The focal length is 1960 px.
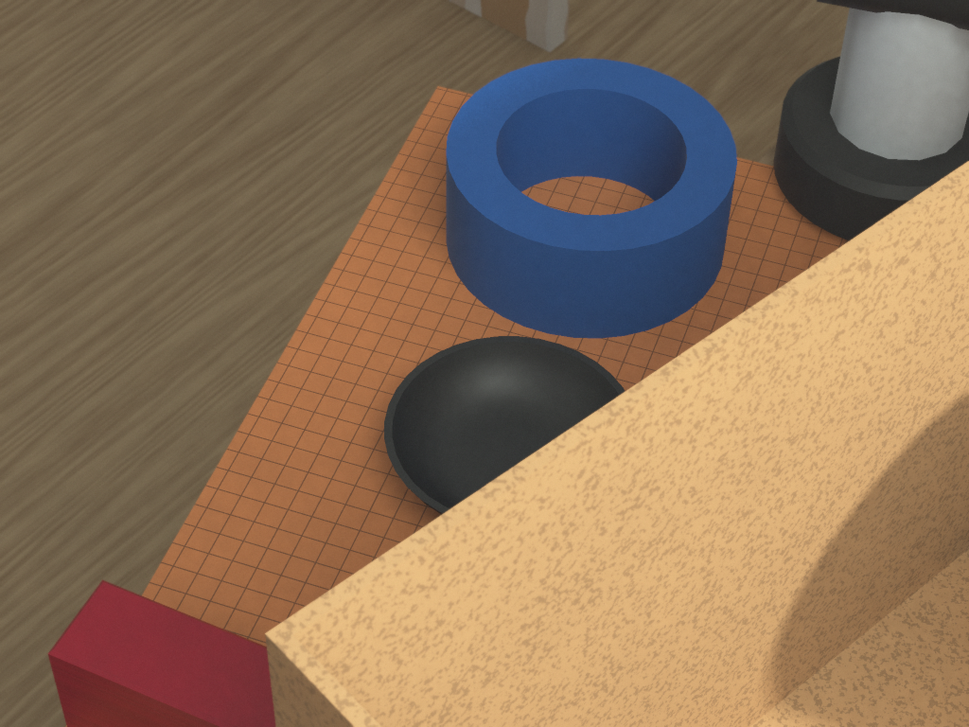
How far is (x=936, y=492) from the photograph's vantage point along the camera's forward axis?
0.65 m

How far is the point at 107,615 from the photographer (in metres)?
0.62

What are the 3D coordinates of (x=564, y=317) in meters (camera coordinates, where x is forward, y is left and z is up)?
(0.769, -0.031, 0.018)

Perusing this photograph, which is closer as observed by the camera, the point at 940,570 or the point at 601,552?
the point at 601,552

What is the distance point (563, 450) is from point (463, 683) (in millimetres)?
72

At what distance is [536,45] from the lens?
2249mm

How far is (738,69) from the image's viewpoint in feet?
7.30

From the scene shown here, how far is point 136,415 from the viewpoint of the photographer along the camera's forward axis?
73.22 inches

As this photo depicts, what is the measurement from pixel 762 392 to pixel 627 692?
0.11 m

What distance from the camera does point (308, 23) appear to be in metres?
2.27

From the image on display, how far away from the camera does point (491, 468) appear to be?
725 millimetres

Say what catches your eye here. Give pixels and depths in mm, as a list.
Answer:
- bowl (486, 412): 743 mm

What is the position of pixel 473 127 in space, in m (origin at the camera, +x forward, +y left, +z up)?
(0.788, 0.004, 0.095)

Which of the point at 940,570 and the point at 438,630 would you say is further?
the point at 940,570

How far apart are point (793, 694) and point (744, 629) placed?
0.251 ft

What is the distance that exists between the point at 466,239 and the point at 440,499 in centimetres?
11.9

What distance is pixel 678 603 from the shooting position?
0.55 meters

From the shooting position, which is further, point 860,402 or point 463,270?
point 463,270
